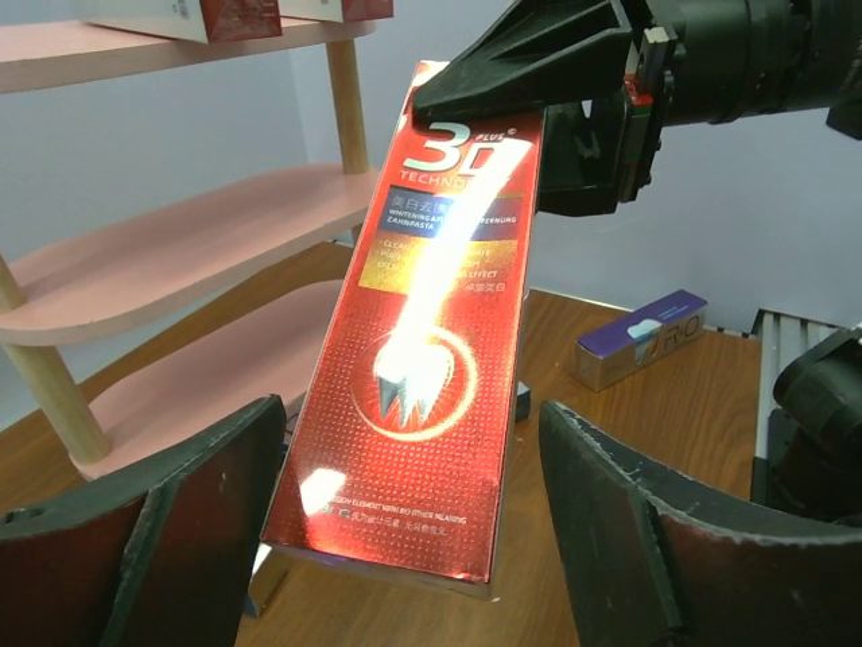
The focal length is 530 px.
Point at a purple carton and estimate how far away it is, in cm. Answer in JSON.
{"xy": [626, 344], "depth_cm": 56.7}
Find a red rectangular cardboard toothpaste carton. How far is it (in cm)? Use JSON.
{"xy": [391, 491], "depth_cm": 12.5}
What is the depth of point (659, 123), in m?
0.21
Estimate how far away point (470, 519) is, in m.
0.12
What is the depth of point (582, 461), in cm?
10.8
